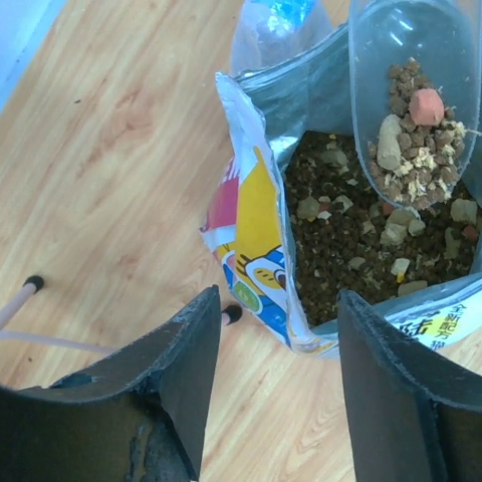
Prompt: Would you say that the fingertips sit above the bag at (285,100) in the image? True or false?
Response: false

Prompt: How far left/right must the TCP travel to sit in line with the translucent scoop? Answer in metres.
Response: 0.054 m right

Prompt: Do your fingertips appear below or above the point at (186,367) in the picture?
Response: above

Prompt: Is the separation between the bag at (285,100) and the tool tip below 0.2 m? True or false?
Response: true

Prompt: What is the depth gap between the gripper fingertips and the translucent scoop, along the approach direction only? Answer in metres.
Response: 0.129 m

